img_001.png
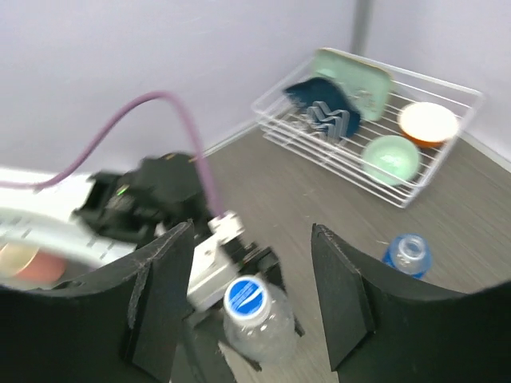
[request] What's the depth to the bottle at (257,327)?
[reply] 22.2 centimetres
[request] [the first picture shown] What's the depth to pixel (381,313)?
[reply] 6.6 centimetres
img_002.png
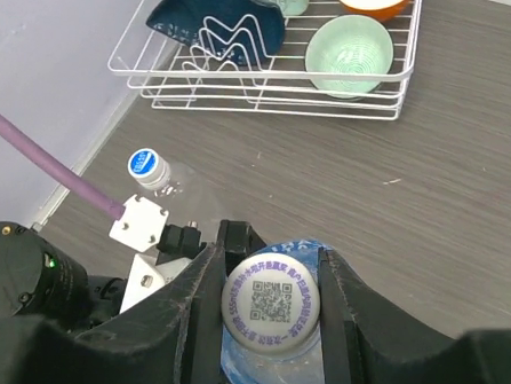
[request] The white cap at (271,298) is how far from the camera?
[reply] 13.2 centimetres
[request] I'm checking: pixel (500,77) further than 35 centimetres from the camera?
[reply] yep
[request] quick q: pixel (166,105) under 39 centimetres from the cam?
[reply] nope
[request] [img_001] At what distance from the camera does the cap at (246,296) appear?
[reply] 21.1 centimetres
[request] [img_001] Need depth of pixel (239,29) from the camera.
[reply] 68.3 centimetres
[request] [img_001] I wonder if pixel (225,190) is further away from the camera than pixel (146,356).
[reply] yep
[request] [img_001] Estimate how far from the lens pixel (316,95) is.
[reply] 72.8 centimetres
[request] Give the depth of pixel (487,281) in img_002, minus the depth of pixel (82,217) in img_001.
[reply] 15.5 centimetres
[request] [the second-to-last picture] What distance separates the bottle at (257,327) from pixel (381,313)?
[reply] 17.3 centimetres
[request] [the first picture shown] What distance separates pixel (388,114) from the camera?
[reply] 77.4 centimetres
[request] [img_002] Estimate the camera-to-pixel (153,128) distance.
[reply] 70.6 centimetres
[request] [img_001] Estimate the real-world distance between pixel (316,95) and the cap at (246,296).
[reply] 61.3 centimetres
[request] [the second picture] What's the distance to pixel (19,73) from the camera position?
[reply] 64.0 centimetres
